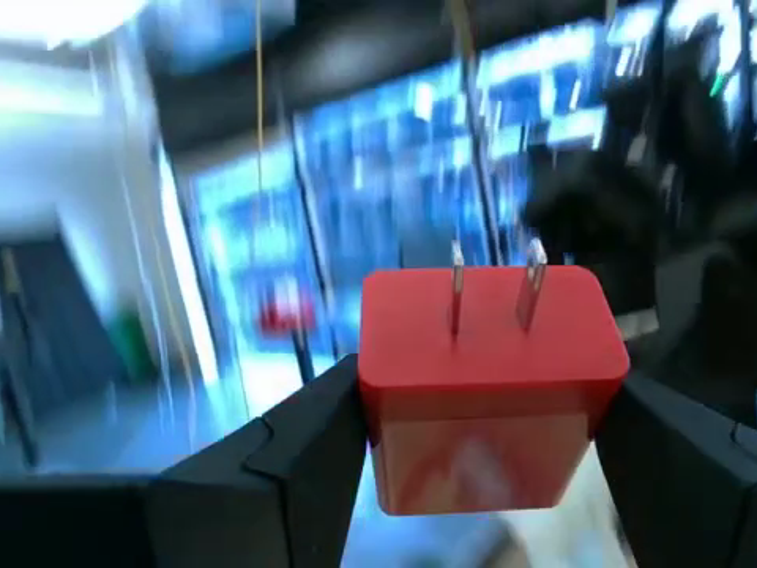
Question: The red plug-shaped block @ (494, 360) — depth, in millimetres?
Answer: roughly 87 millimetres

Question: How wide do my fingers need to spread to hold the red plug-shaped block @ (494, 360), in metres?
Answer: roughly 0.044 metres

